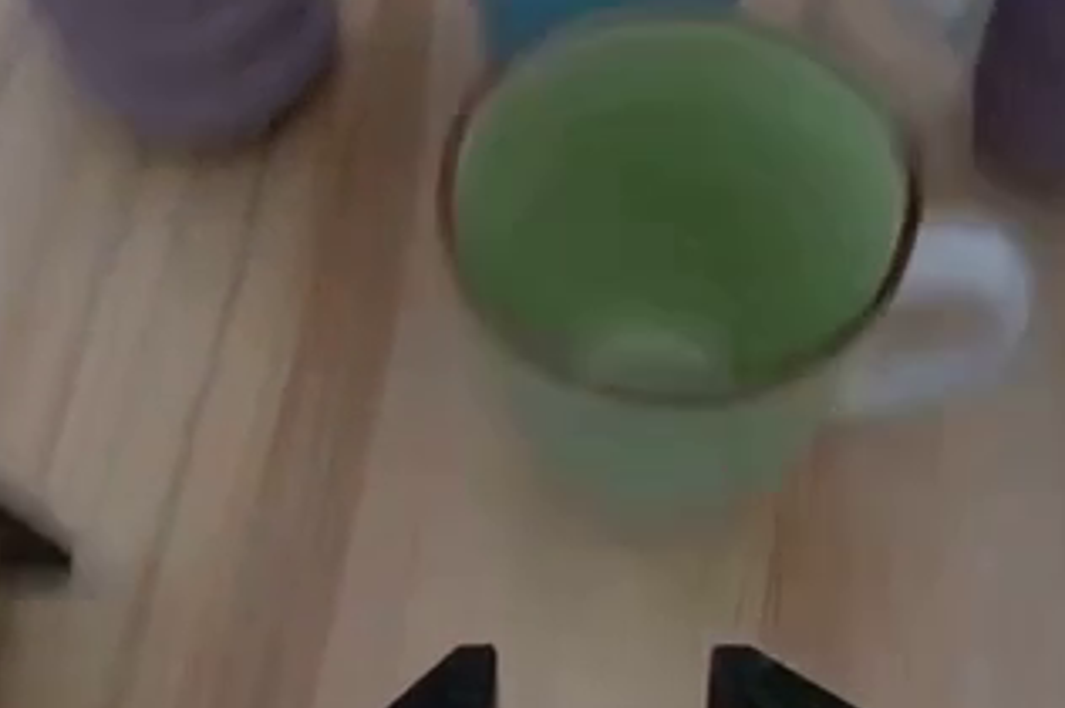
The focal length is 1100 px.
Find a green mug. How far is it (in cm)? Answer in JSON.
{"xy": [689, 230], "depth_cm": 26.4}
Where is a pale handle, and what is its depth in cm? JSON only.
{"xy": [965, 274], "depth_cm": 22.5}
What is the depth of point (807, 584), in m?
0.280
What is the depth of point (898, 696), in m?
0.269
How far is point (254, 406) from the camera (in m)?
0.305
